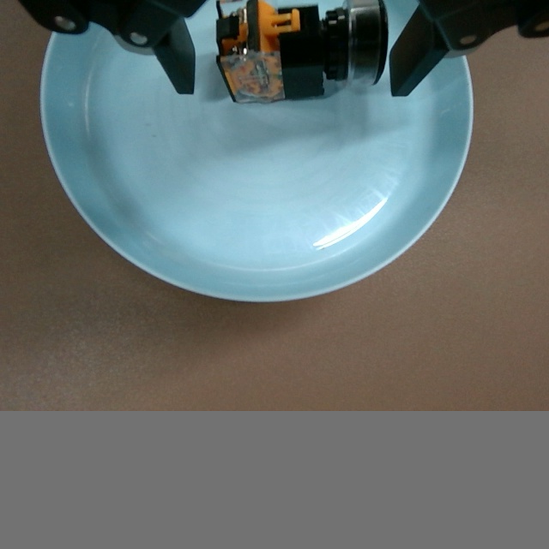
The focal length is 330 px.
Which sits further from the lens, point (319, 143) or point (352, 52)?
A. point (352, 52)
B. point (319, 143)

B

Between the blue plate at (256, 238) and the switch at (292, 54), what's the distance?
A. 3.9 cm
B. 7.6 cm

B

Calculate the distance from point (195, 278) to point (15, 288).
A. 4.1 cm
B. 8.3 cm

B

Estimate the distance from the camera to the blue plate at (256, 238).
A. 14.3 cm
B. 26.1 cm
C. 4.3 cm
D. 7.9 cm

A

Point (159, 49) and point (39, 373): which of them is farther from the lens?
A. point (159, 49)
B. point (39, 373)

B

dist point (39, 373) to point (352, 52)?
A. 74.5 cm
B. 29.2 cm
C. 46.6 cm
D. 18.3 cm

D

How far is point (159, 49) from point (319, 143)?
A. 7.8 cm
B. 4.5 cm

A

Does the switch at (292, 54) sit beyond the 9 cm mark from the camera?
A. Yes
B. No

A

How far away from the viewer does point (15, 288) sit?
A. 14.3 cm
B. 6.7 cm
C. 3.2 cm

A

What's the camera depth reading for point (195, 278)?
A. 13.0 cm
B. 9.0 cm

A

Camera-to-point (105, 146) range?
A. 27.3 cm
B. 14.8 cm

B

